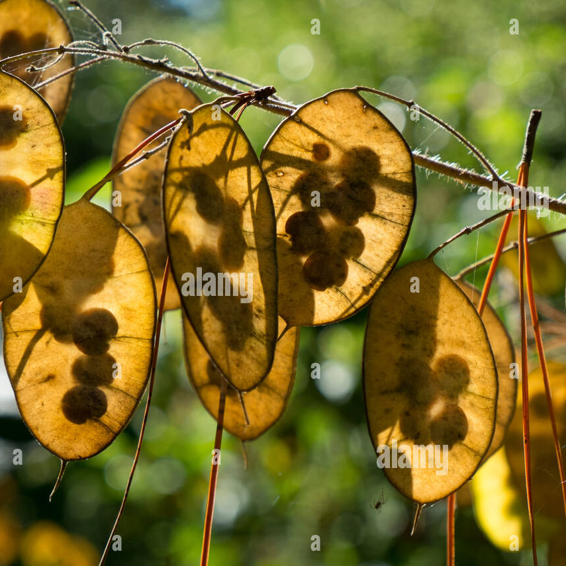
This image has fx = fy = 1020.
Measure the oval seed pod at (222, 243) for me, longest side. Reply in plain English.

Around 4.3 cm, longest side.

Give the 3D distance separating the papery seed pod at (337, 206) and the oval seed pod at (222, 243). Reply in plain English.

Around 2.4 cm, point to point.

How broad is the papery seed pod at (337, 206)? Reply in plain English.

Somewhere near 2.3 cm.

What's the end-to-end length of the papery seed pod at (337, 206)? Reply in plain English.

I'd say 3.8 cm.

